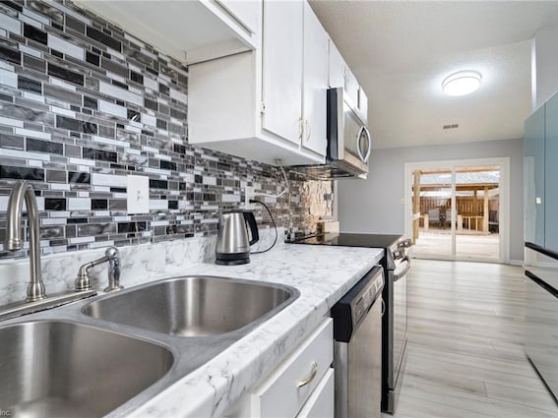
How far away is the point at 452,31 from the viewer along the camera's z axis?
2.09m

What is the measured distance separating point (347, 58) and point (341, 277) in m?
2.23

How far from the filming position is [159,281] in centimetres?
98

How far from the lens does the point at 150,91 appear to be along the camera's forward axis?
1095 millimetres

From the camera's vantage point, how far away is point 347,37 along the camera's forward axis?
2.20m

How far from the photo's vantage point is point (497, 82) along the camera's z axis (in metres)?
3.01

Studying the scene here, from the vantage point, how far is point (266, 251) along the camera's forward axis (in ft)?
5.60

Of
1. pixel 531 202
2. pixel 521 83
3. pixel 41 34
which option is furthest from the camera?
pixel 521 83

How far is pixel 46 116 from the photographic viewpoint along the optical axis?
81 cm

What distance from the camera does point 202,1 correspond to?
33.0 inches

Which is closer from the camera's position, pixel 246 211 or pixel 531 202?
pixel 246 211

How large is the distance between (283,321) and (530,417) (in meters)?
1.82

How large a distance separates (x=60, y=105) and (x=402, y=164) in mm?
6295

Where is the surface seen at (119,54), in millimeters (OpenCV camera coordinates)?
(-528, -513, 989)

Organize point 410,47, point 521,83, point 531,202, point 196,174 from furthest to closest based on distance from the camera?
point 521,83 > point 410,47 > point 531,202 > point 196,174

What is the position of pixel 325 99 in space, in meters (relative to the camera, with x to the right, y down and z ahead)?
(0.28, -0.65, 1.72)

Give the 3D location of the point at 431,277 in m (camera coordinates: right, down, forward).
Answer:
(2.36, 1.07, 4.38)

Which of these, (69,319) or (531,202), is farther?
(531,202)

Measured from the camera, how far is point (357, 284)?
110 cm

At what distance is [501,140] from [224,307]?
6.44 m

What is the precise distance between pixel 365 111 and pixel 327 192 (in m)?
0.96

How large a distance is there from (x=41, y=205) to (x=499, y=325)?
11.3ft

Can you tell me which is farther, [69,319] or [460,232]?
[460,232]
